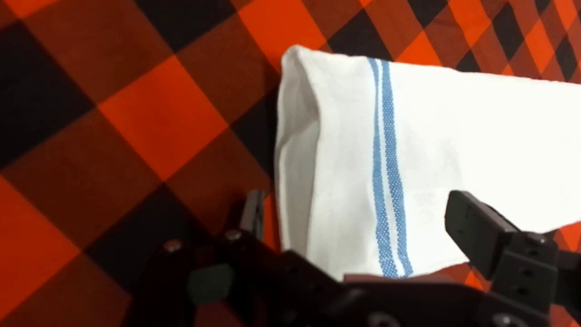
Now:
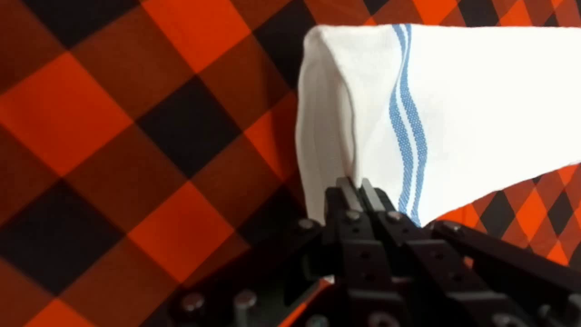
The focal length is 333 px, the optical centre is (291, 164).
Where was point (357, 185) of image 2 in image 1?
moved
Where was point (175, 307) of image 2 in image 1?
on the gripper
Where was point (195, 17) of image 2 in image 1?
[162, 119]
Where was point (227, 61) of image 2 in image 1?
[200, 165]
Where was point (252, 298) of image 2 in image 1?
on the gripper
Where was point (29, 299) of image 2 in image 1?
out of view
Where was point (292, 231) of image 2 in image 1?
on the gripper
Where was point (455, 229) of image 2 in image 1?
on the gripper
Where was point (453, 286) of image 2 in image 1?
on the gripper
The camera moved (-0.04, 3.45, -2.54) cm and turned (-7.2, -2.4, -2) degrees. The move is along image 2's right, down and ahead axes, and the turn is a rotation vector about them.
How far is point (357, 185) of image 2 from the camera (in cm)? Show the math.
Same point in image 1: it moved, so can't triangulate
Estimated depth ≈ 15.9 cm
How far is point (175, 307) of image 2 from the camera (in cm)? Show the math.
Same point in image 1: it moves with the camera, so can't triangulate
Estimated depth ≈ 8.2 cm
